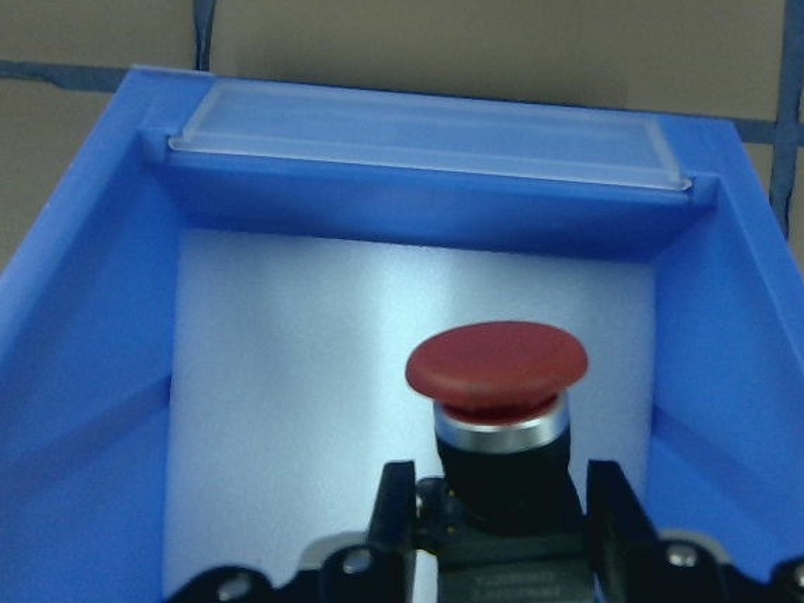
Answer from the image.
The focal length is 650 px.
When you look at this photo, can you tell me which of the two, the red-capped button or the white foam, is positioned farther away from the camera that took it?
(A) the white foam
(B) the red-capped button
(A) the white foam
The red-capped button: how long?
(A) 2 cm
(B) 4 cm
(B) 4 cm
